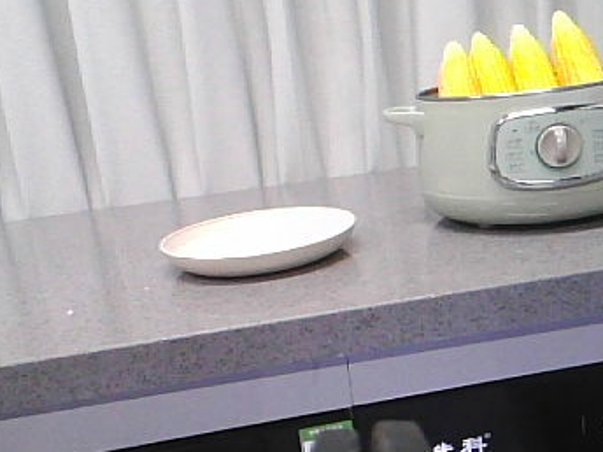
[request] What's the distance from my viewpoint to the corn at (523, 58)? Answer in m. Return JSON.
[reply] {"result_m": 0.969}
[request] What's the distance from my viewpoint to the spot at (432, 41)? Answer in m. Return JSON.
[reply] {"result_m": 1.278}
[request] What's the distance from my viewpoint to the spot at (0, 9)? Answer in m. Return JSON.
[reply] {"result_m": 1.227}
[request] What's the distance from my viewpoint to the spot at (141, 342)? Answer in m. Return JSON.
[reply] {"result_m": 0.681}
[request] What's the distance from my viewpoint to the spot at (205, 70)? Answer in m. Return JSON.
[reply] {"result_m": 1.262}
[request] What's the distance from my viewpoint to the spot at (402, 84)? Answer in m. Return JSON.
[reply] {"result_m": 1.302}
